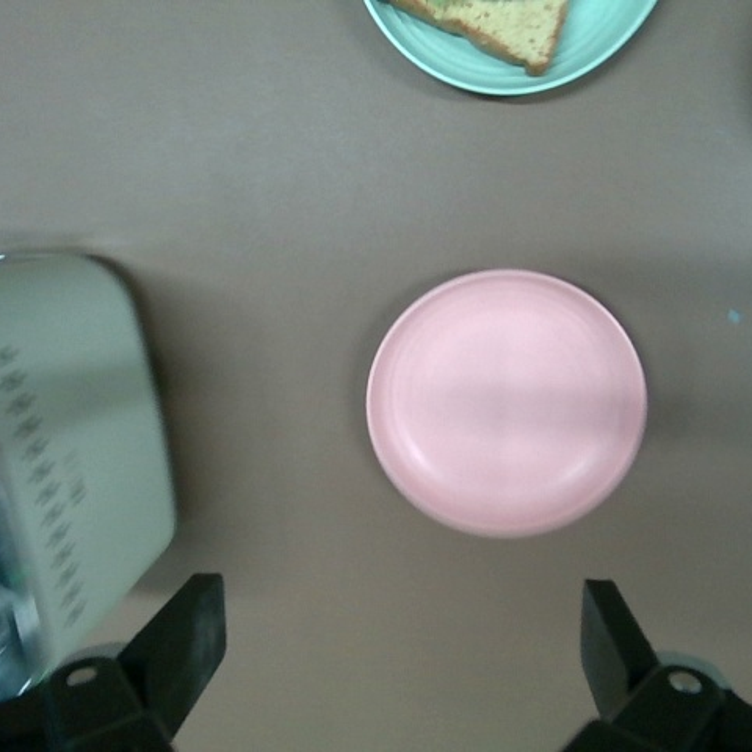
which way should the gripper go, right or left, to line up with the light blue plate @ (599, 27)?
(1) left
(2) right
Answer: 2
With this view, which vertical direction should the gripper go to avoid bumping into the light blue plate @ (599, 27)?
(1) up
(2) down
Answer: 2
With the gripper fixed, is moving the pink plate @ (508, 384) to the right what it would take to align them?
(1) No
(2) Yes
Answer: 1
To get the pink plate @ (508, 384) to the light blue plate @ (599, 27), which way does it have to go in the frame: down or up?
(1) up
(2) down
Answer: 1
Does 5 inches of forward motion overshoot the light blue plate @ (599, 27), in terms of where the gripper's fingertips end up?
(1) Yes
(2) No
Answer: 2
